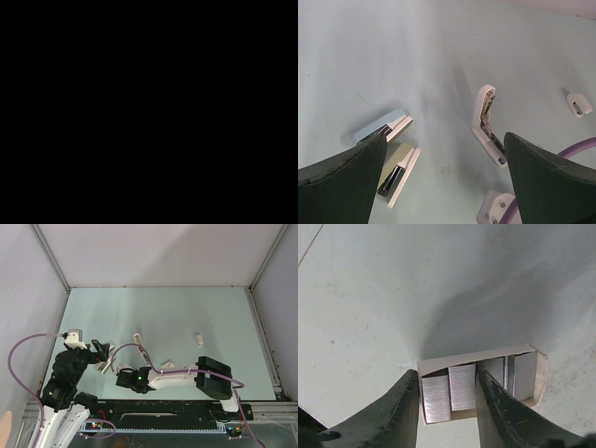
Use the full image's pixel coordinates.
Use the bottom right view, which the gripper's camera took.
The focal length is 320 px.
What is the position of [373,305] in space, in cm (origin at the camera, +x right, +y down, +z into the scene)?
(-3.2, -1.3, 13.8)

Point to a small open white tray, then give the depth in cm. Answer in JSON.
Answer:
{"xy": [476, 355], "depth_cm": 15.2}

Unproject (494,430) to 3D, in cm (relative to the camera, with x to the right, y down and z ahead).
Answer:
(1.2, 2.4, 7.9)

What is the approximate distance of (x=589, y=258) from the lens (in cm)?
15.6

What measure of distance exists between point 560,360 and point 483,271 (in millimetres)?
75

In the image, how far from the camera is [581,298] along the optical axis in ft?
0.545

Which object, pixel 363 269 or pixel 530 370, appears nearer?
pixel 363 269

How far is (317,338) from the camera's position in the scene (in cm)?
13.8

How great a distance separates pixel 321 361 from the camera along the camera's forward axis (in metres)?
0.143

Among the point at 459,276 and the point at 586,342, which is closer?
the point at 459,276

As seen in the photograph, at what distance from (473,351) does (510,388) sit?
26mm

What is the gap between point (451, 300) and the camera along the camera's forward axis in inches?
5.79

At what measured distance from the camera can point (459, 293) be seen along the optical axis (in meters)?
0.147

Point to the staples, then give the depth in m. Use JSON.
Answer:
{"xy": [462, 386], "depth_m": 0.147}

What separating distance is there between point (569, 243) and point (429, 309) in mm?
73

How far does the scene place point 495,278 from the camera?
148 millimetres

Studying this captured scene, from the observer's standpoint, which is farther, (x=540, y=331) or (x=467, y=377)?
(x=540, y=331)

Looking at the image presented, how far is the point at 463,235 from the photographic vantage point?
0.135m

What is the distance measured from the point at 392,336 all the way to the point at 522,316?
6.6 centimetres
